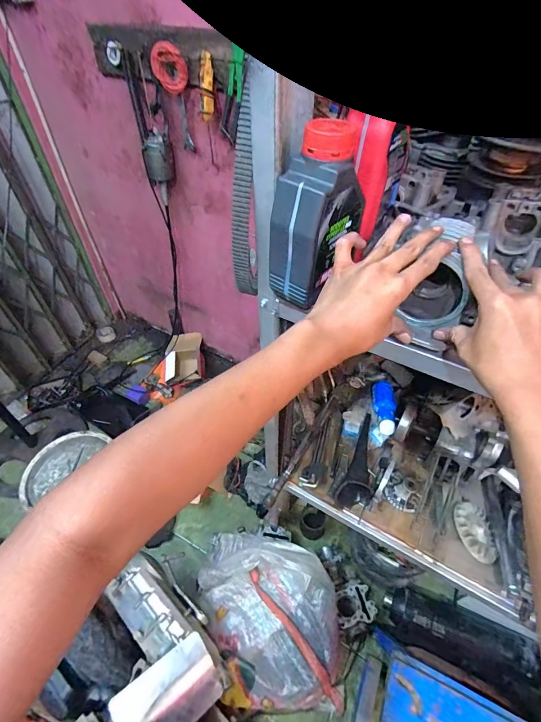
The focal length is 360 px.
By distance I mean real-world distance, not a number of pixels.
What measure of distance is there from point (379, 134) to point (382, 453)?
77.3 cm

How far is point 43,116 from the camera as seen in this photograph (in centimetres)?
125.6

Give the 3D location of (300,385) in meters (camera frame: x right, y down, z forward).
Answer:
(0.027, 0.022, 0.325)

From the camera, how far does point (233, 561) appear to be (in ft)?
3.493

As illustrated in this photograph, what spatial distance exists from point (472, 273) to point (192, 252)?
1204mm

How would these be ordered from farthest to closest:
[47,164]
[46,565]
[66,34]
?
[47,164] → [66,34] → [46,565]

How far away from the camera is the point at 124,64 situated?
988mm

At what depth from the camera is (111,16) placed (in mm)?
949

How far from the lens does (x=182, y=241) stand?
1.359m

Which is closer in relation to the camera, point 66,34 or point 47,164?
point 66,34

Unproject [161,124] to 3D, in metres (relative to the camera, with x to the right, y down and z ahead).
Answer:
(-0.325, -0.701, 1.058)

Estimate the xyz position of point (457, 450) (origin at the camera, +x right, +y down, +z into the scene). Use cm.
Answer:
(41.6, 20.0, 79.3)

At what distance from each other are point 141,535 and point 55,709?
921mm

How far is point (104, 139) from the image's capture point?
1215 millimetres

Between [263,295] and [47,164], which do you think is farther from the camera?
[47,164]

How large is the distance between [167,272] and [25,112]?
0.723 metres

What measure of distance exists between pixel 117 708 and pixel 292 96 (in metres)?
1.080

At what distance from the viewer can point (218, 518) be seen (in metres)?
1.334

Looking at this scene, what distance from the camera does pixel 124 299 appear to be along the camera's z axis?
1846 mm

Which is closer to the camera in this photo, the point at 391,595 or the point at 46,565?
the point at 46,565

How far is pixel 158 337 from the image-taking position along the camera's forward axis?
6.465 feet

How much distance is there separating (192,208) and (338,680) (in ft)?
5.025

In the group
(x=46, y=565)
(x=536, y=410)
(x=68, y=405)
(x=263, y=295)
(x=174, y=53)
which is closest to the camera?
(x=46, y=565)
